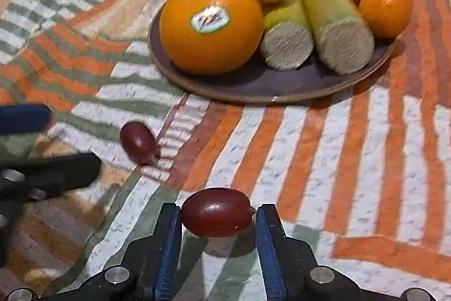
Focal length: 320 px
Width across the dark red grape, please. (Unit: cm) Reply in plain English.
The span of the dark red grape from edge to edge is 1.8 cm.
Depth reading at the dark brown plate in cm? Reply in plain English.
From where the picture was taken, the dark brown plate is about 18.9 cm away.
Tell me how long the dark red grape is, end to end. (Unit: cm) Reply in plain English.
The physical length of the dark red grape comes to roughly 2.8 cm.
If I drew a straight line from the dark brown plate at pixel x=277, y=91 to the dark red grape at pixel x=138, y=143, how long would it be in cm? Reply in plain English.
A string stretched from the dark brown plate to the dark red grape would measure 8.6 cm.
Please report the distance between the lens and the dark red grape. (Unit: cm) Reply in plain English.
The z-distance from the camera to the dark red grape is 17.0 cm.
